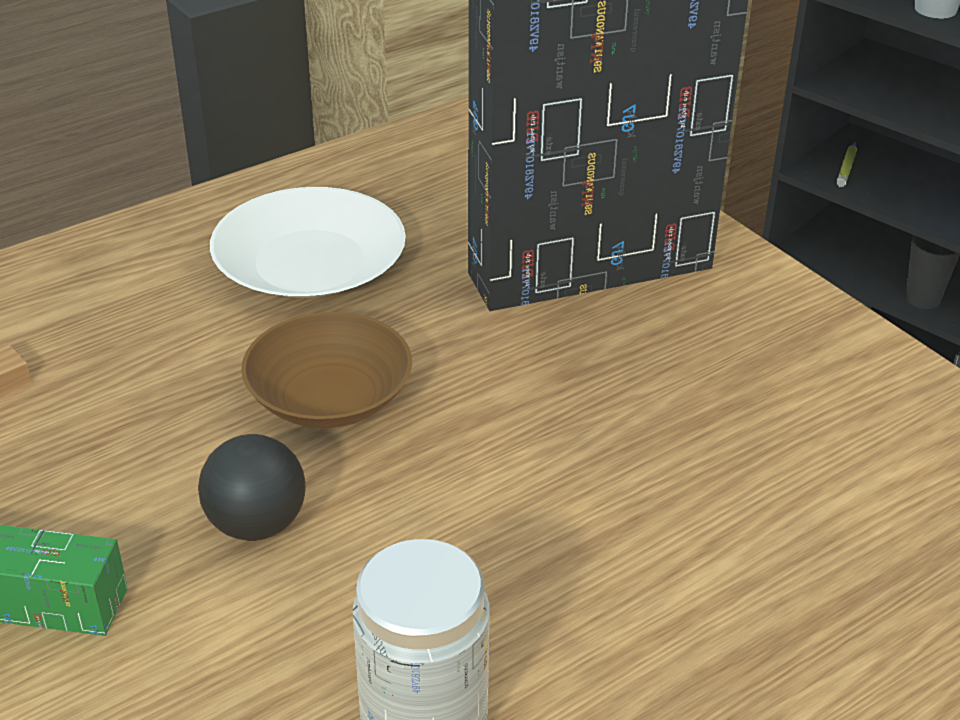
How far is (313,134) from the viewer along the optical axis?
2437mm

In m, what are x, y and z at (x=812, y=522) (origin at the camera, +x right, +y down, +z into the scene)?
(0.215, 0.105, 0.918)

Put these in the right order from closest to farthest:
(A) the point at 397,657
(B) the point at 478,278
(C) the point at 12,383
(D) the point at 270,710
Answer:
(A) the point at 397,657
(D) the point at 270,710
(C) the point at 12,383
(B) the point at 478,278

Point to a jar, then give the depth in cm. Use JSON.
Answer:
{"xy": [422, 634], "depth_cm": 70.4}

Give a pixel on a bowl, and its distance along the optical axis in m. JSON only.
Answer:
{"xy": [327, 368], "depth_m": 1.030}

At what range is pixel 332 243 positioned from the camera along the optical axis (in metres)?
1.155

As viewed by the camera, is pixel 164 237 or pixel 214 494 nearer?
pixel 214 494

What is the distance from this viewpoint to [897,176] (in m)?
2.318

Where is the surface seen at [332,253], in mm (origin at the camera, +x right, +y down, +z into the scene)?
(-119, -86, 1144)

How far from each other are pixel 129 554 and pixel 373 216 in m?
0.385

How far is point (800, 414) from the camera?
3.282ft

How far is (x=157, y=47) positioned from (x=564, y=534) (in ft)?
8.998

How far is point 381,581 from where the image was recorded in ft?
2.392

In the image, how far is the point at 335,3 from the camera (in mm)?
2197

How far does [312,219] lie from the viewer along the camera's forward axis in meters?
1.174

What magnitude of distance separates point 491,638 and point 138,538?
0.780 ft

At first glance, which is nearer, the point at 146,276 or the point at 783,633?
the point at 783,633

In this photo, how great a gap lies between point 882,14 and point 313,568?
150.4 centimetres

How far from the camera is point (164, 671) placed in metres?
0.820
